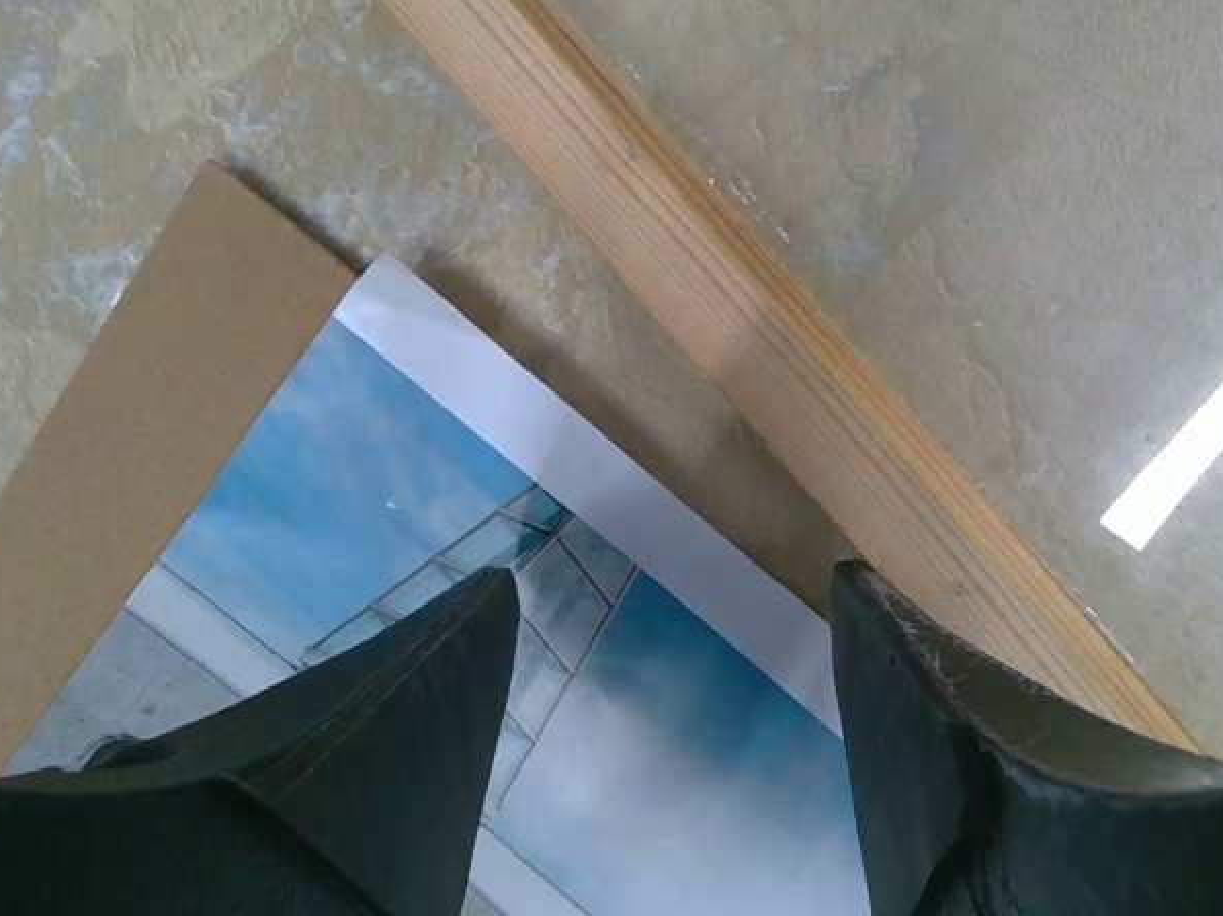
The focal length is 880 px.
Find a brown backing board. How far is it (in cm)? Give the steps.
Pixel: (238, 285)
Endpoints: (26, 454), (163, 545)
Apparent span = √((163 − 26)² + (545 − 454)²) = 164 px
Actual span ≈ 3.2 cm
Depth = focal length × actual span ÷ apparent span = 880 × 3.2 ÷ 164 = 17.2 cm
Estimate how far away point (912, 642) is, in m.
0.105
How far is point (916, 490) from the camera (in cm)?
14.0
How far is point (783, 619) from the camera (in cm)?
15.6
